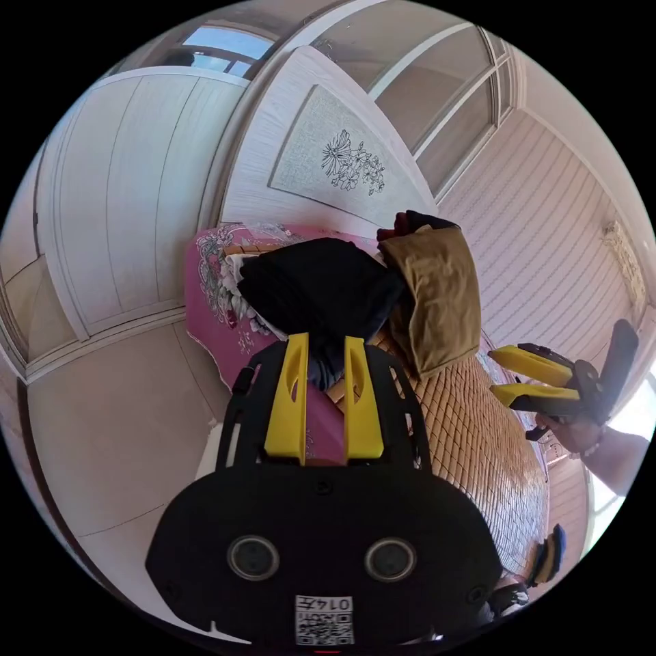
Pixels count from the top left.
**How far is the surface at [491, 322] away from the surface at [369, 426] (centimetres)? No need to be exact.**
232 cm

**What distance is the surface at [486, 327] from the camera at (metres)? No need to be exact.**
1.68 m

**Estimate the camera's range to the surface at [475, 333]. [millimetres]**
432 mm

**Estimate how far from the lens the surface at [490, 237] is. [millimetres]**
1384 mm

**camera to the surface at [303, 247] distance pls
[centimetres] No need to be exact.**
37 cm

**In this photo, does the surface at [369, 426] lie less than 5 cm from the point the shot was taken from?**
Nope

